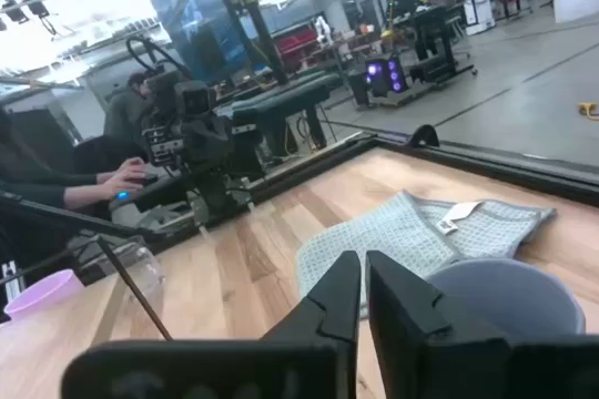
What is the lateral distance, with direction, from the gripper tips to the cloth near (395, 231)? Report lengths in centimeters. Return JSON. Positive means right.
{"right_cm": 7}
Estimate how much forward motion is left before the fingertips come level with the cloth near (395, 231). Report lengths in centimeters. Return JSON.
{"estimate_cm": 30}
